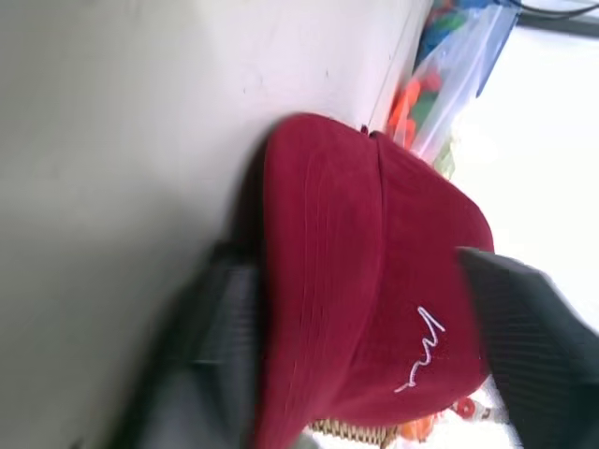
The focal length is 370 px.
distance camera to the brim at pixel (327, 309): 9 centimeters
distance camera to pixel (280, 225): 9 centimeters
distance camera to pixel (423, 323): 13 centimeters
distance camera to pixel (258, 133): 10 centimeters
